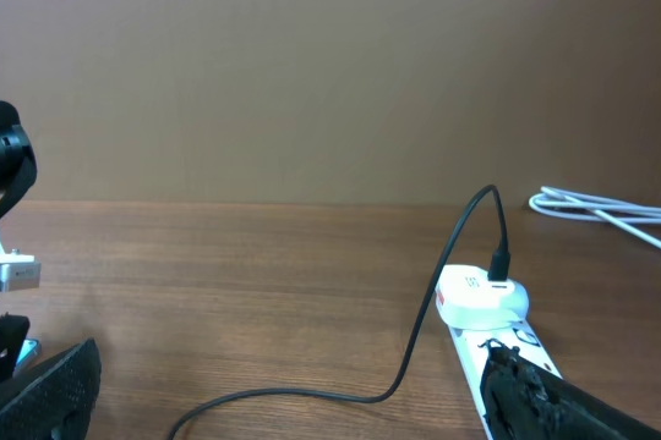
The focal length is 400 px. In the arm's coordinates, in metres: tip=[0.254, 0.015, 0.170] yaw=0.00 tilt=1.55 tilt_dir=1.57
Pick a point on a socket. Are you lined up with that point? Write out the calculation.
Socket: pixel (480, 300)
Spot straight below the gripper: below the image
Gap right in the image: about 0.152 m
Gap up in the image: about 0.195 m
Image right, in the arm's axes = (cos(yaw), sin(yaw)) = (cos(0.00), sin(0.00)) = (1.000, 0.000)
Image up, in the arm's axes = (-sin(yaw), cos(yaw)) = (0.000, 1.000)
Move = gap right * image right + gap up * image up = 0.152 * (1.000, 0.000) + 0.195 * (0.000, 1.000) = (0.152, 0.195) m
Target = tip + move = (0.254, 0.015) + (0.152, 0.195) = (0.406, 0.210) m
Distance to move = sqrt(0.152^2 + 0.195^2) = 0.247 m
Lined up (within 0.02 m)? 0.247 >= 0.02, so no
